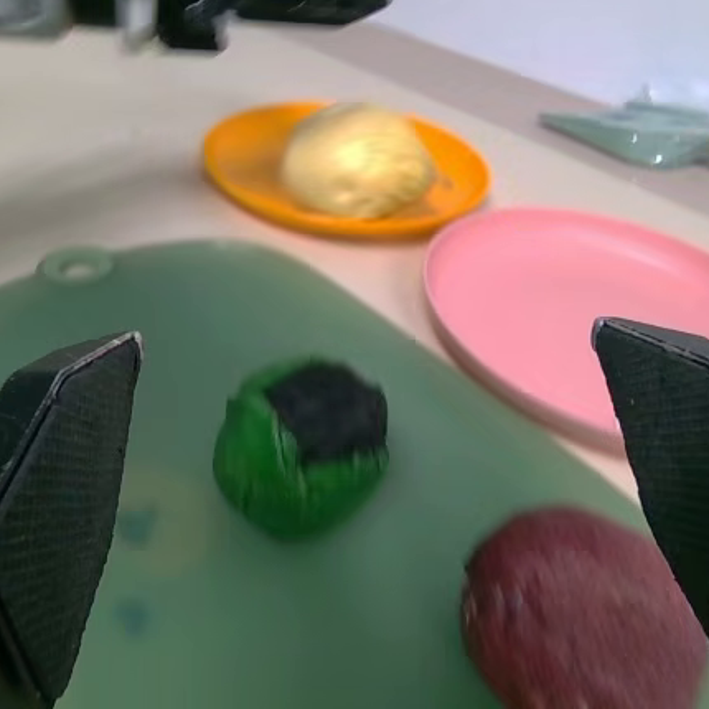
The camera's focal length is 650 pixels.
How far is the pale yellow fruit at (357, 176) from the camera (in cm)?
38.3
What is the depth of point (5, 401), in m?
0.071
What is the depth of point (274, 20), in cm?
30.5
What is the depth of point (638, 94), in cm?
66.3
